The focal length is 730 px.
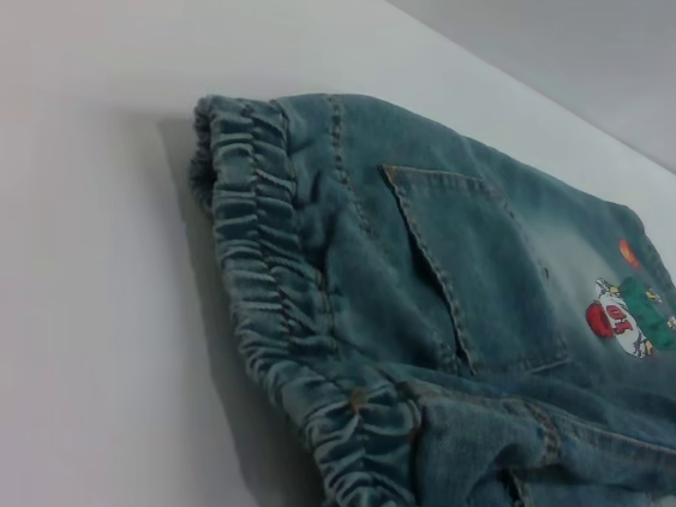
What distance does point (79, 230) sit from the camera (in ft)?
0.88

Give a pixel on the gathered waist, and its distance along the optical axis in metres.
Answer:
[279, 317], 0.288 metres

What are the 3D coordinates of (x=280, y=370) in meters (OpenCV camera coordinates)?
(-0.021, 0.044, 0.272)

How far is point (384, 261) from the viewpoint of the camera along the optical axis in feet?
1.20

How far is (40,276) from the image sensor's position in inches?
9.77

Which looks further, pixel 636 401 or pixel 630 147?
pixel 630 147

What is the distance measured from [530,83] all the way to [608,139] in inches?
6.33

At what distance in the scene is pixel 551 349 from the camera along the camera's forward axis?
0.44 meters

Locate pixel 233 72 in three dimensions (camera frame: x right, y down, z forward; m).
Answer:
(-0.054, -0.094, 0.381)

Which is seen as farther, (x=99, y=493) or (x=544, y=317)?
(x=544, y=317)

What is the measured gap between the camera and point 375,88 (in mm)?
479

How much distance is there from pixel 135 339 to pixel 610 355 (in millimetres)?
346

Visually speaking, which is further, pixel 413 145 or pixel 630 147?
pixel 630 147

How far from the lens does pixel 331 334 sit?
30.3cm

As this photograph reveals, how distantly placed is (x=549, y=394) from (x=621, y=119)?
52.1 cm

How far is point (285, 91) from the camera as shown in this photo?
1.327 ft

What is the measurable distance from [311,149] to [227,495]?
17.4 centimetres

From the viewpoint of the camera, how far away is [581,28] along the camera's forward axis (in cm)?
63.1
